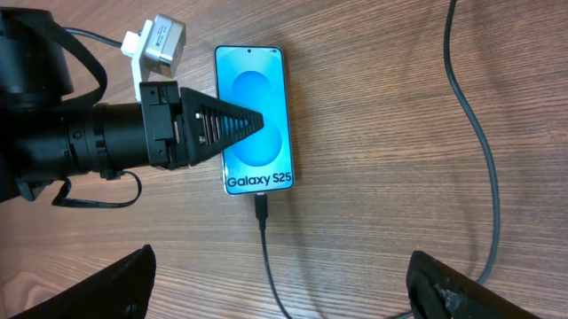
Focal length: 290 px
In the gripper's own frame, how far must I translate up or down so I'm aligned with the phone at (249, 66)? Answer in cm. up by 3.7cm
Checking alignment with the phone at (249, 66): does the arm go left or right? left
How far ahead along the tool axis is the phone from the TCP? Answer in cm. 22.2cm
